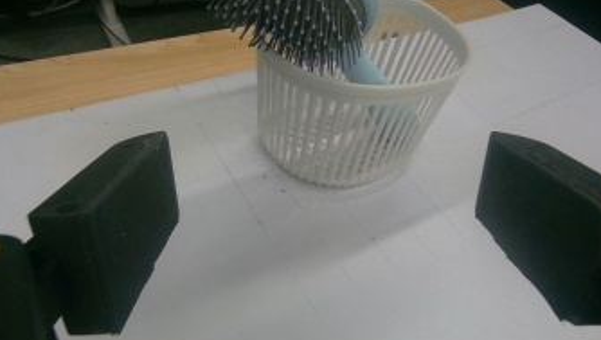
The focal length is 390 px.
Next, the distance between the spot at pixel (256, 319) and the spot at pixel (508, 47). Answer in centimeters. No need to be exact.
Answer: 43 cm.
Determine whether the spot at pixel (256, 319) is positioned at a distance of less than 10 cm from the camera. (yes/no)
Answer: No.
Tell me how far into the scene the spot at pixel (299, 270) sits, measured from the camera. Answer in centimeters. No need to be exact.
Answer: 24 cm.
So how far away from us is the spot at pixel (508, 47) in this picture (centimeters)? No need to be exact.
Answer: 46 cm.
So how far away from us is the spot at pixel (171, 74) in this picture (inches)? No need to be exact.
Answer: 15 in.
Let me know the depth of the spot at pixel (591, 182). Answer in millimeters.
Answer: 74 mm.
